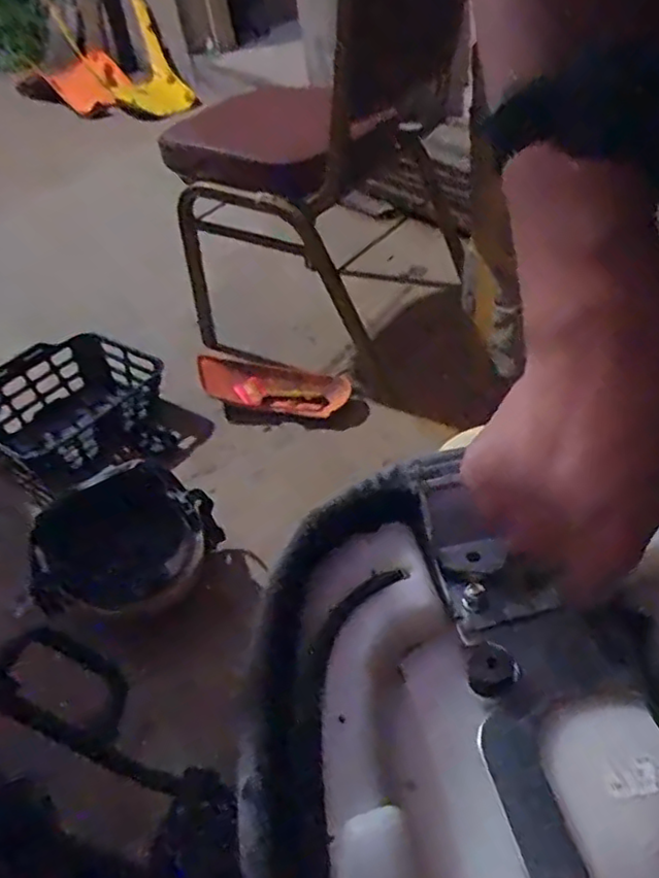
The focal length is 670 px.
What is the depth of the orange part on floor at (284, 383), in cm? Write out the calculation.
Edges: (199, 377), (349, 401)
Real size ≈ 30.6 cm
Apparent size = √((349 - 199)² + (401 - 377)²) = 152 px
Depth = focal length × real size / apparent size = 670 × 30.6 / 152 = 134.9 cm
